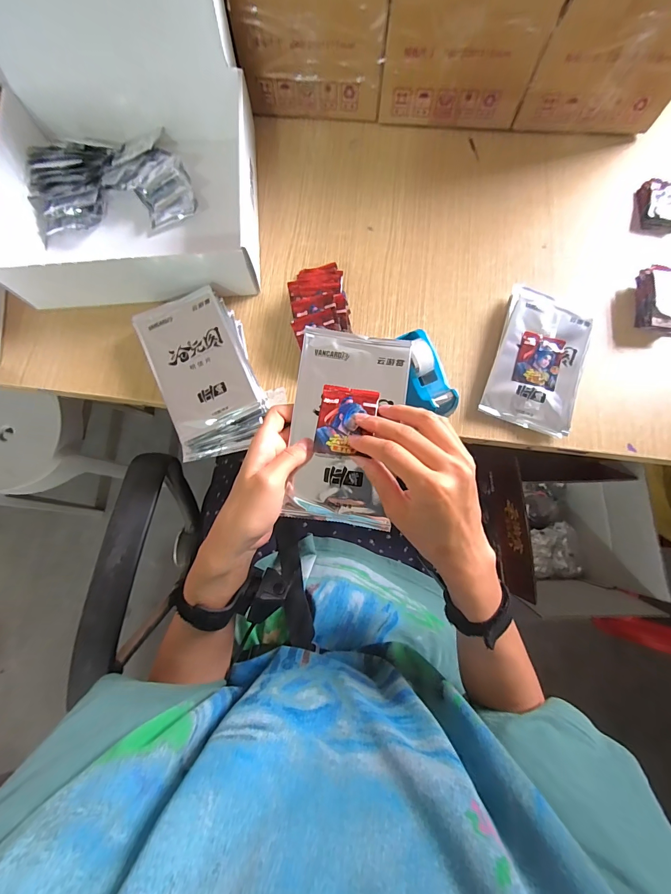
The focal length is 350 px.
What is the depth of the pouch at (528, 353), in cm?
45.5
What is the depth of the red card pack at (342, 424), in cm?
31.6
